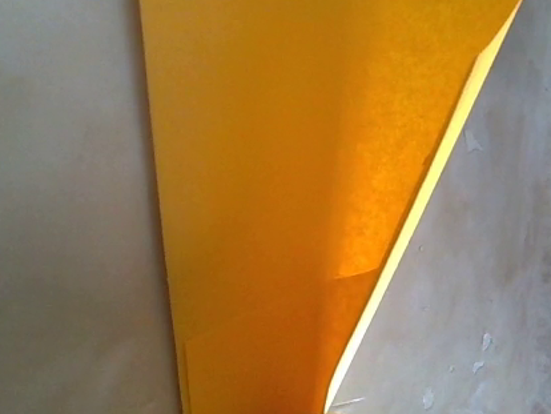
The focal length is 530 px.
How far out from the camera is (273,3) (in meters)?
0.09

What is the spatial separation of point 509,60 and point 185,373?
16.0 centimetres

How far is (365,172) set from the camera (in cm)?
9.9

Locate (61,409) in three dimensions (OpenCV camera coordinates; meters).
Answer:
(-0.026, 0.025, 0.064)

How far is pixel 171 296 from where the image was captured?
0.07 m

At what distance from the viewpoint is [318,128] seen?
9.3cm

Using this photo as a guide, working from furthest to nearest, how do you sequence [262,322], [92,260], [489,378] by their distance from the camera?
1. [489,378]
2. [262,322]
3. [92,260]

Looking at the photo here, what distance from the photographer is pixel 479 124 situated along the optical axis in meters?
0.16

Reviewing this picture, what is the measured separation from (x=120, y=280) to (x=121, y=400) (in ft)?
0.05

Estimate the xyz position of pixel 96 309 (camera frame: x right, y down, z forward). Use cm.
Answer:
(-2.2, 1.3, 6.7)

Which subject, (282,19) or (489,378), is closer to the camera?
(282,19)

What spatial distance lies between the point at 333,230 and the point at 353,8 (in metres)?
0.04

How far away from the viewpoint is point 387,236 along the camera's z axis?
0.10 meters

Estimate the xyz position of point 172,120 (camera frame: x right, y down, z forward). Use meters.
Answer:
(-0.014, -0.012, 0.074)

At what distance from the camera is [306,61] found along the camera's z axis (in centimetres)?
9.1

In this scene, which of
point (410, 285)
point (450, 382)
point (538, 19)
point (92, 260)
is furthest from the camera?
point (538, 19)

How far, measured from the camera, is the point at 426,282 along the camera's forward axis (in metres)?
0.14

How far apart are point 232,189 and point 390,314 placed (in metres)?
0.06

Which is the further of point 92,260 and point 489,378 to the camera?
point 489,378

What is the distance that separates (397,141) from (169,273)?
5.3cm

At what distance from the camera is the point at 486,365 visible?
0.18 m
